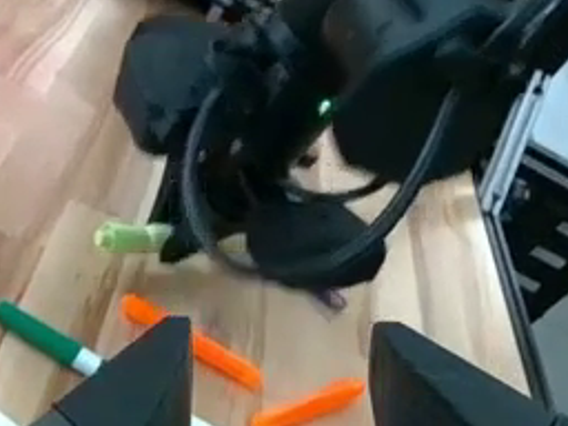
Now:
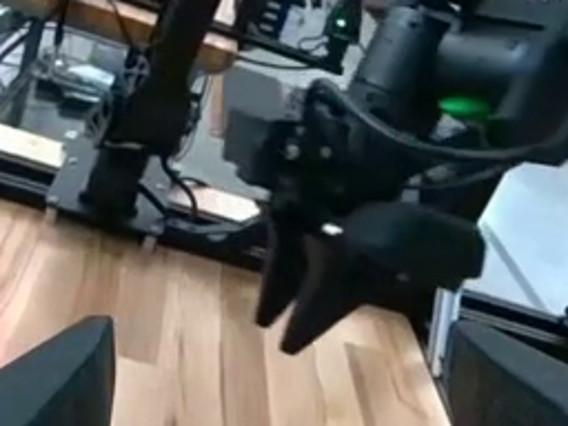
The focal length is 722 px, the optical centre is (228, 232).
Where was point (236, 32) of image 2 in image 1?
out of view
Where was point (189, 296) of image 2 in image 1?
hidden
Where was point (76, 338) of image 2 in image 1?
on the gripper
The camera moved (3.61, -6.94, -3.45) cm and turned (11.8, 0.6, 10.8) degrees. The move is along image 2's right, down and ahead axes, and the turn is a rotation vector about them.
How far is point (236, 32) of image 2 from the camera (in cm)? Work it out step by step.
Match in image 1: out of view, so can't triangulate
Depth by eye: about 188.9 cm
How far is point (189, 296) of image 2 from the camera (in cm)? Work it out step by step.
Match in image 1: hidden, so can't triangulate
Depth by eye: about 71.3 cm
